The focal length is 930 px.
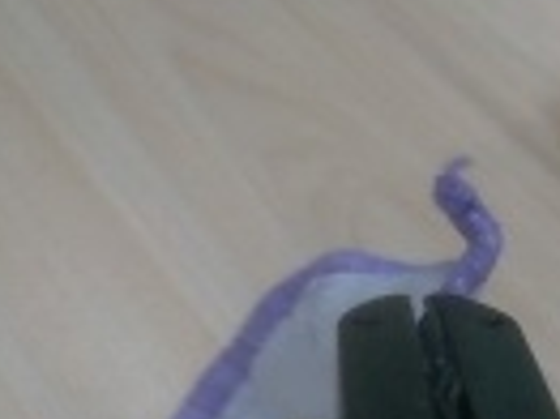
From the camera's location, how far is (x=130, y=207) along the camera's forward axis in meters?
0.28

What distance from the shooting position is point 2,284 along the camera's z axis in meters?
0.25

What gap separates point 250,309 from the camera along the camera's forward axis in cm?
25.5

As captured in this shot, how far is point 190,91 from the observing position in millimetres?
315

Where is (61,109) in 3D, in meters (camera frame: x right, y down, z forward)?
(-0.068, -0.031, 0.301)

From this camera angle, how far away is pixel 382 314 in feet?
0.35

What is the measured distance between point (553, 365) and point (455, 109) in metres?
0.11

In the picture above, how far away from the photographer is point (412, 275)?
267mm

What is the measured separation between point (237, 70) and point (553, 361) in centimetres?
14.5

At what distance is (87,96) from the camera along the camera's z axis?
30.6cm

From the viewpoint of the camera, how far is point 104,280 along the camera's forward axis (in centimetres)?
25.7

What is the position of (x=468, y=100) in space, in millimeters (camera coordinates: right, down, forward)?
(66, -38, 329)

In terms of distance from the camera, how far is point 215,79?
32.1 centimetres

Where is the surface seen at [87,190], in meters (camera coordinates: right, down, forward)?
(-0.056, -0.005, 0.279)

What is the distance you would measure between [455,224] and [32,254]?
0.12 metres
